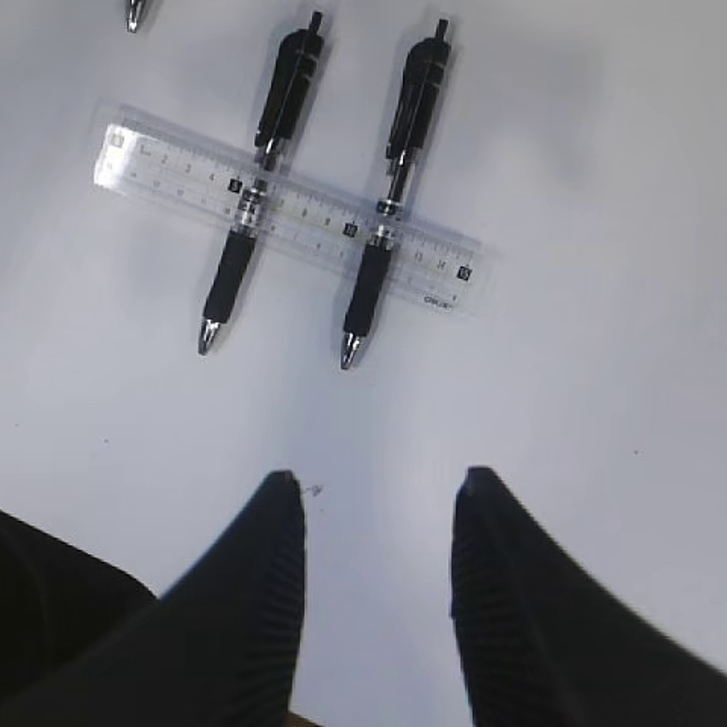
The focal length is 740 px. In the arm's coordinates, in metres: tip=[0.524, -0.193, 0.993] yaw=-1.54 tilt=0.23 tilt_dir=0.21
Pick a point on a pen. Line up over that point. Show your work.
Pen: at (424, 71)
Going straight down, the gripper lands at: (384, 299)
Error right in the image ≈ 0.016 m
Error up in the image ≈ 0.092 m
Image right, in the arm's axes = (cos(yaw), sin(yaw)) = (cos(-1.54), sin(-1.54)) = (0.031, -1.000)
Image up, in the arm's axes = (-sin(yaw), cos(yaw)) = (1.000, 0.031)
Move = error right * image right + error up * image up = 0.016 * (0.031, -1.000) + 0.092 * (1.000, 0.031) = (0.092, -0.013) m
Goal = tip + move = (0.524, -0.193) + (0.092, -0.013) = (0.616, -0.206) m
Distance to move = sqrt(0.092^2 + (-0.013)^2) = 0.093 m
Already lined up (within 0.02 m)? 0.093 >= 0.02, so no
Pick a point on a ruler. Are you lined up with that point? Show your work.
Ruler: at (155, 159)
Going straight down, the gripper lands at: (384, 299)
Error right in the image ≈ -0.095 m
Error up in the image ≈ 0.058 m
Image right, in the arm's axes = (cos(yaw), sin(yaw)) = (cos(-1.54), sin(-1.54)) = (0.031, -1.000)
Image up, in the arm's axes = (-sin(yaw), cos(yaw)) = (1.000, 0.031)
Move = error right * image right + error up * image up = -0.095 * (0.031, -1.000) + 0.058 * (1.000, 0.031) = (0.055, 0.097) m
Goal = tip + move = (0.524, -0.193) + (0.055, 0.097) = (0.579, -0.096) m
Distance to move = sqrt(0.055^2 + 0.097^2) = 0.112 m
Lined up (within 0.02 m)? 0.112 >= 0.02, so no
